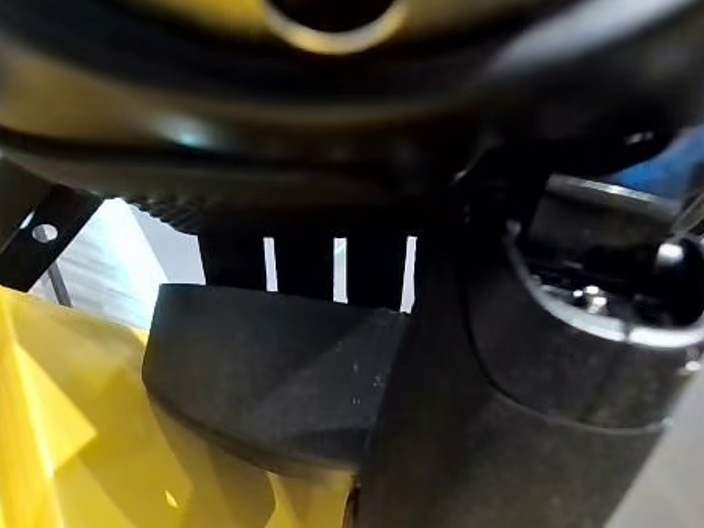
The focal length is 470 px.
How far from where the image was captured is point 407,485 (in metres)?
0.069

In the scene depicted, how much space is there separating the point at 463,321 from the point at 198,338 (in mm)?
65

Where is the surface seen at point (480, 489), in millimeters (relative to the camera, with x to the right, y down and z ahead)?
(18, 32, 63)

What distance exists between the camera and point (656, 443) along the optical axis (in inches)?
2.32

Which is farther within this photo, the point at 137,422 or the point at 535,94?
the point at 137,422

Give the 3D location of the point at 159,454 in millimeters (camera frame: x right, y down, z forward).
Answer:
(-53, 52, 123)

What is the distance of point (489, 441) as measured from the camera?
0.061m

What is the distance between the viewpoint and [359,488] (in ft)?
0.259

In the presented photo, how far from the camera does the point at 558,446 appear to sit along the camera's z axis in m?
0.058

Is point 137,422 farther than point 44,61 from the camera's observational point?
Yes

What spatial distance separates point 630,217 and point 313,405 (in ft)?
0.204

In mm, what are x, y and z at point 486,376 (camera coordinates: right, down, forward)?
(18, 15, 60)

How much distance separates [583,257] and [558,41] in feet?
0.083

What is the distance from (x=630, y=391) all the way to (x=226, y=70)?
0.188 feet

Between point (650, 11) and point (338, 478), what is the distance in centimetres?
8.5

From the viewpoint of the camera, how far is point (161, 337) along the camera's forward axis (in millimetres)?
109

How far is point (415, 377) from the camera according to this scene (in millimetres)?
68

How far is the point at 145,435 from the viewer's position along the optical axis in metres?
0.124

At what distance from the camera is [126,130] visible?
5.4 cm

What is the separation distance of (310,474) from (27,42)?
0.081 metres
